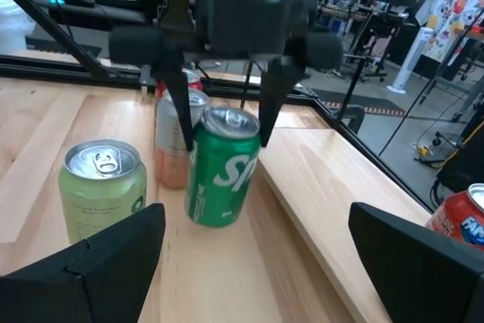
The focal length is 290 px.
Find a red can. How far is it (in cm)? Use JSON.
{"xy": [478, 216], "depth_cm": 17.2}
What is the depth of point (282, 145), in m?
0.46
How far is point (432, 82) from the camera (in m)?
3.67
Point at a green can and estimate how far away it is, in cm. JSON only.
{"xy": [224, 152], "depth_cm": 25.9}
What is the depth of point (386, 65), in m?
4.47
